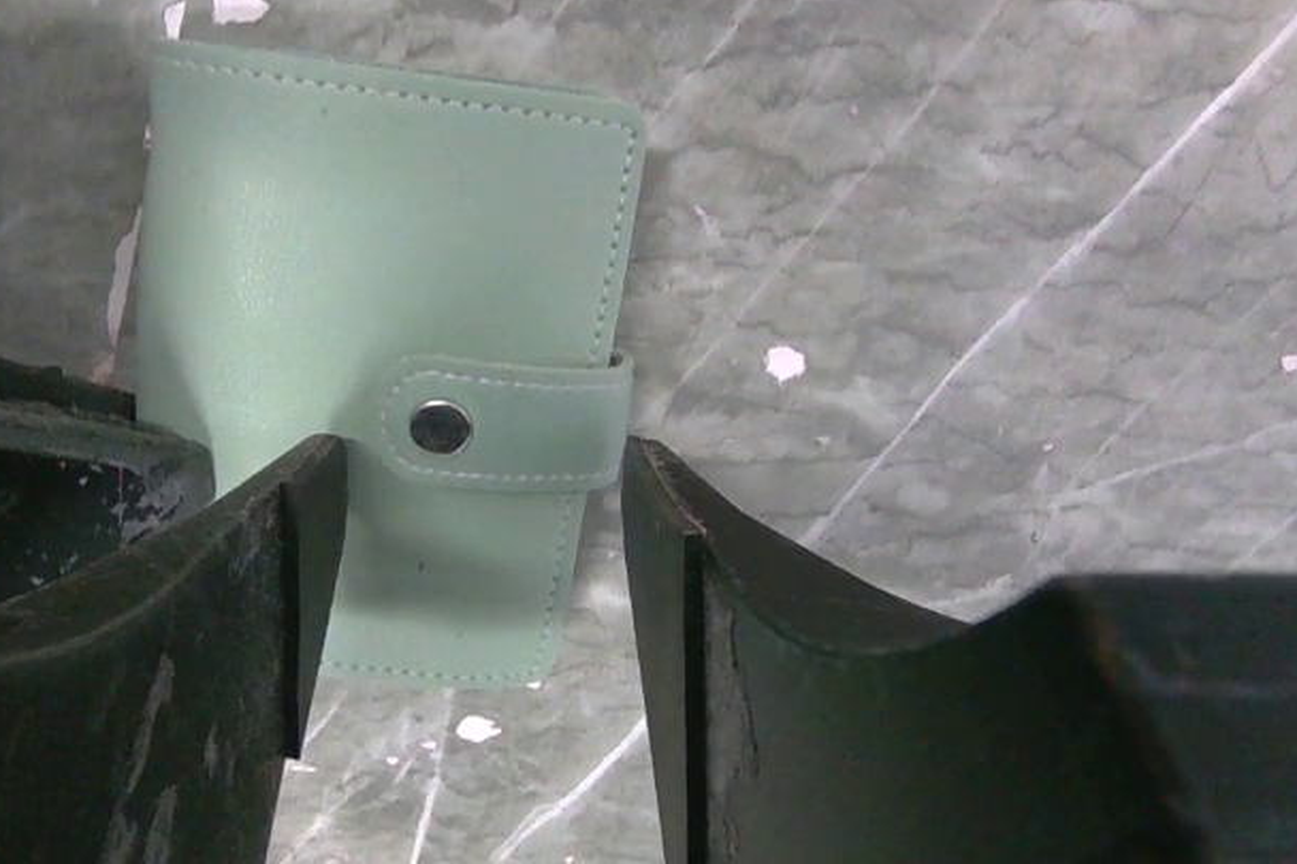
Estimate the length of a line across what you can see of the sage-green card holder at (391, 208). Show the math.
Physical size ≈ 8.2 cm
Opposite edges: (140, 352), (630, 384)
Size in the image = √((630 - 140)² + (384 - 352)²) = 491 px
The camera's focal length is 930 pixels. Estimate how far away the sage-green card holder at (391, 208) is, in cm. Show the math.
Depth = focal length · physical size / size in the image = 930 · 8.2 / 491 = 15.5 cm
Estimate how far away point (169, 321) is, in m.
0.15
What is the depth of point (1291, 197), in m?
0.17
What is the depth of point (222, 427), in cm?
15.3
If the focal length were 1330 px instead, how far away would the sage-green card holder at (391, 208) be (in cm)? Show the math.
Depth = focal length · physical size / size in the image = 1330 · 8.2 / 491 = 22.2 cm
